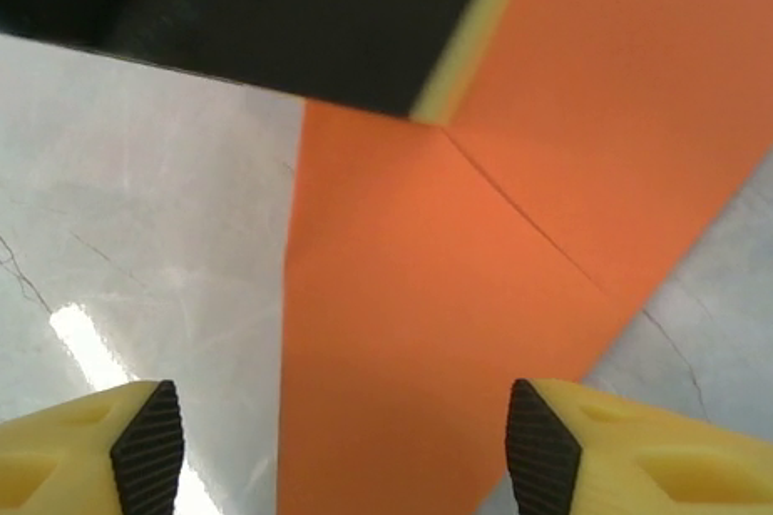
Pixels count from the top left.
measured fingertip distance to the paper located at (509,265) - 2.1 in.
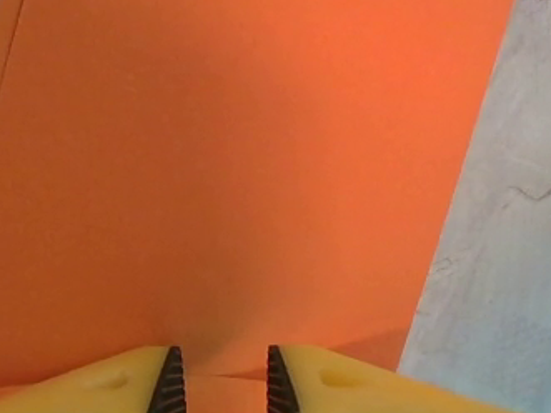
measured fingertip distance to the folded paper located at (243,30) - 1.9 in.
